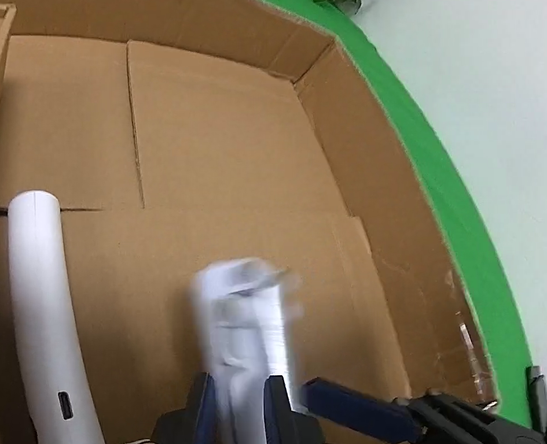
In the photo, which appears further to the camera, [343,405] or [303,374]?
[303,374]

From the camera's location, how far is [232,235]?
0.679ft

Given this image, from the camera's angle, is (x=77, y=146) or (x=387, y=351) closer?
(x=77, y=146)

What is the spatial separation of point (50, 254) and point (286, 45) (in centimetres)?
28.0

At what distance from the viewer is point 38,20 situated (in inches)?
7.65

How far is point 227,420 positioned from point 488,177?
2.106 ft

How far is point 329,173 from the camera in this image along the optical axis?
0.299 m

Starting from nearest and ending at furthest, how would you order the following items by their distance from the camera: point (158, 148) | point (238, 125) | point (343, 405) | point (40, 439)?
point (40, 439)
point (343, 405)
point (158, 148)
point (238, 125)

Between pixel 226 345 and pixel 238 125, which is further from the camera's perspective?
pixel 238 125

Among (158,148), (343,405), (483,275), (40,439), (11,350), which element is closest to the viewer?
(40,439)

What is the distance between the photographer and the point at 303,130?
0.309 m

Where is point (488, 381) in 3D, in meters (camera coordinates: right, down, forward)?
(0.140, 0.092, 0.180)

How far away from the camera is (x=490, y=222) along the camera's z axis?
56.5 centimetres

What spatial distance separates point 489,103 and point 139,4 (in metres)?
0.611

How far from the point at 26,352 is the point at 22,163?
0.112 meters

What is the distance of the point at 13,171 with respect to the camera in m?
0.148

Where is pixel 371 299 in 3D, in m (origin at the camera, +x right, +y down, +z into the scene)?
(0.072, 0.054, 0.248)

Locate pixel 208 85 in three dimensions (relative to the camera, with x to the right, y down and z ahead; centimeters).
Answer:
(-4.9, -11.0, 26.7)

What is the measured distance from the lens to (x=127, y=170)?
18.9cm

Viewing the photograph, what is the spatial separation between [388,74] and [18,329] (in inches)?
30.07

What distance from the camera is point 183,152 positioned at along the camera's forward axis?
8.58 inches

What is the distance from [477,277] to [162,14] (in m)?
0.473

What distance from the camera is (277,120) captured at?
0.294 metres
